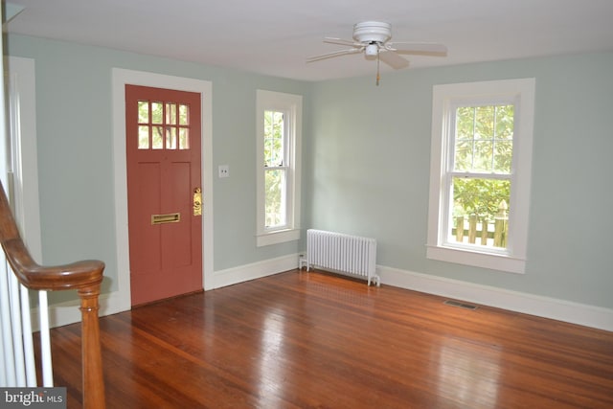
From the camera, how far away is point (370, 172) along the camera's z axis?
5.43 metres

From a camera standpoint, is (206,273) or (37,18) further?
(206,273)

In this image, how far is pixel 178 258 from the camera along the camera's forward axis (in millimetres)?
4754

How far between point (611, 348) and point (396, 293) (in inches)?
77.1

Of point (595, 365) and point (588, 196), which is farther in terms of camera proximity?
point (588, 196)

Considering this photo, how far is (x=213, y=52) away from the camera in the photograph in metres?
4.11

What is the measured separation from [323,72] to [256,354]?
3057mm

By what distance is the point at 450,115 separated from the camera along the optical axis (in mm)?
4855

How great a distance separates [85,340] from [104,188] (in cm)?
310

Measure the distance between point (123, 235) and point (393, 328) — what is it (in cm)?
252

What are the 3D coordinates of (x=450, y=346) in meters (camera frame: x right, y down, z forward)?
(1.11, 1.10, 3.67)

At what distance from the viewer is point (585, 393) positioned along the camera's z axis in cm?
297

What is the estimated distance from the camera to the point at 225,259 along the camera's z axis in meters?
5.19

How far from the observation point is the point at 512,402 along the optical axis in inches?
112

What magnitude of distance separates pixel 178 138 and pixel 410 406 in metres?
3.21

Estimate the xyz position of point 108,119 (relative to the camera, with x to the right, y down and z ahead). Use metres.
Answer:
(-1.71, -0.74, 4.09)

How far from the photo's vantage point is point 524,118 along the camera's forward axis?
14.2ft

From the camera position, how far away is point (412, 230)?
5.13 metres

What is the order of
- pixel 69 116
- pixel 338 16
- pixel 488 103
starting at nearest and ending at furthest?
pixel 338 16, pixel 69 116, pixel 488 103

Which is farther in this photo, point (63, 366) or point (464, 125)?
point (464, 125)

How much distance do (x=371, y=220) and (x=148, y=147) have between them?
255 cm

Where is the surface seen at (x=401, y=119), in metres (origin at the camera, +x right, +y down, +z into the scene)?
(1.03, -0.92, 5.11)

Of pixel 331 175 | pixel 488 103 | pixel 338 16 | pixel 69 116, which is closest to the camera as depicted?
pixel 338 16
